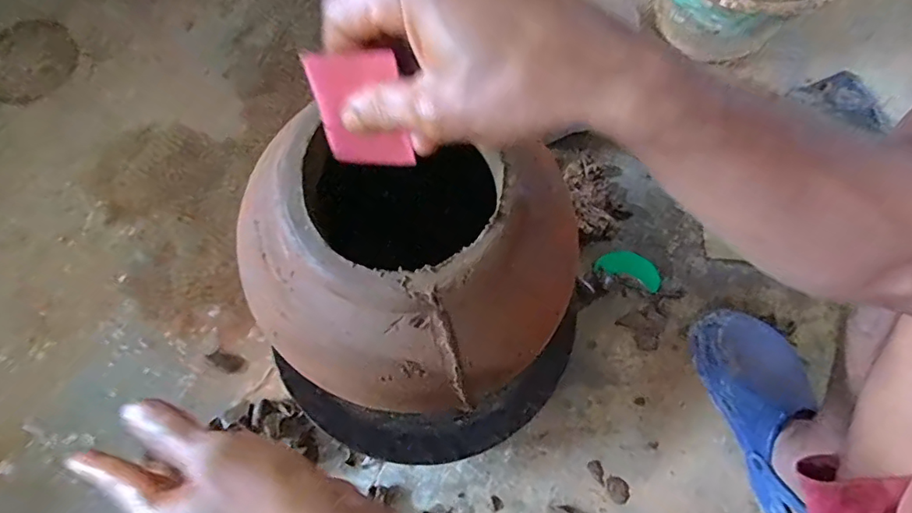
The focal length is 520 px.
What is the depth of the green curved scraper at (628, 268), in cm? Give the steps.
Edge pixels: (594, 261), (661, 286)
Physical span ≈ 9.4 cm
Span in the image = √((661 − 594)² + (286 − 261)²) = 72 px
Distance from the camera = focal length × physical span ÷ span in the image = 520 × 9.4 ÷ 72 = 67.9 cm
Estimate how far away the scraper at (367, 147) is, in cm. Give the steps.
Edge pixels: (359, 49), (359, 164)
Physical span ≈ 6.0 cm
Span in the image = 164 − 49 = 115 px
Distance from the camera = focal length × physical span ÷ span in the image = 520 × 6.0 ÷ 115 = 27.1 cm
